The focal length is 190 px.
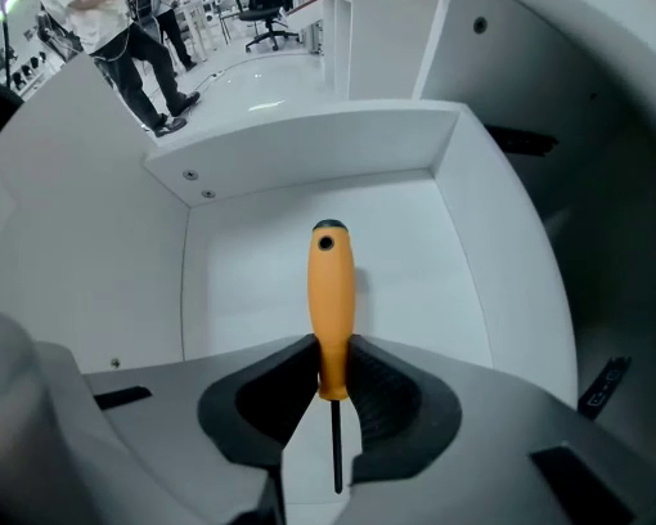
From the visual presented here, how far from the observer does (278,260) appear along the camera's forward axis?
0.182m

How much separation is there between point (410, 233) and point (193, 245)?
237 mm

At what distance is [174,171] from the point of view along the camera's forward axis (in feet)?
0.493

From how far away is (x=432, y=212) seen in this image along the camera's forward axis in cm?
18.8

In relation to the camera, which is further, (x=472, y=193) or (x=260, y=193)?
(x=260, y=193)

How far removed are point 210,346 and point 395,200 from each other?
0.785 feet

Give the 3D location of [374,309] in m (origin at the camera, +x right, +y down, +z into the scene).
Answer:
(0.041, 0.042, 0.169)

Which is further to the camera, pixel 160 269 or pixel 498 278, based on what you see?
pixel 160 269

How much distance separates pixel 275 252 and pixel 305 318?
68 millimetres

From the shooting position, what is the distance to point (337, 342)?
0.105m

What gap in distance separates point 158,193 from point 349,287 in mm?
208

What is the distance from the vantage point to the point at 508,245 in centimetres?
11.4

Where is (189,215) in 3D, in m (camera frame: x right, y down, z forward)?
(-0.168, -0.054, 0.203)

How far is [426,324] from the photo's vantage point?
0.163 meters

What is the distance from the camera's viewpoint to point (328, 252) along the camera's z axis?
10.8cm

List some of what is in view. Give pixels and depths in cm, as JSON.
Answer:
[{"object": "screwdriver", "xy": [329, 296], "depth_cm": 10.6}, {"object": "open white drawer", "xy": [250, 286], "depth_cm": 17.8}]

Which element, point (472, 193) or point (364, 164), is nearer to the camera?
point (472, 193)

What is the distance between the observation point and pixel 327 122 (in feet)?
0.437
